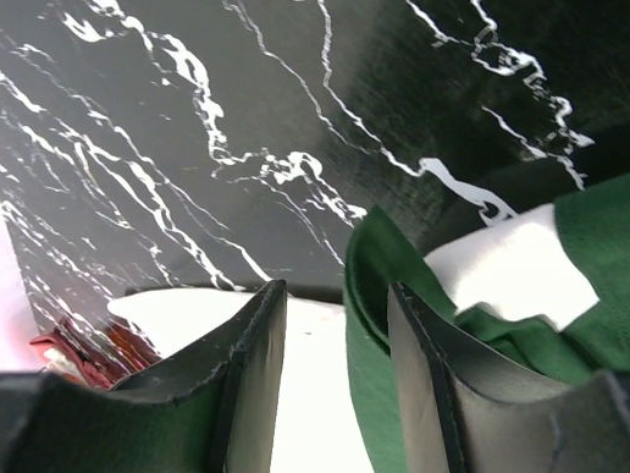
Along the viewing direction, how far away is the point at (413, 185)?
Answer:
18.8 cm
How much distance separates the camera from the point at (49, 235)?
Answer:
48.0 cm
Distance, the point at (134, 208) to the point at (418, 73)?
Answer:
24.4 cm
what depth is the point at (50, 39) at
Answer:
27.6 cm
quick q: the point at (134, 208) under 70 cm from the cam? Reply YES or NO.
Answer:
YES
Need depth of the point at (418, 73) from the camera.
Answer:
15.9 cm
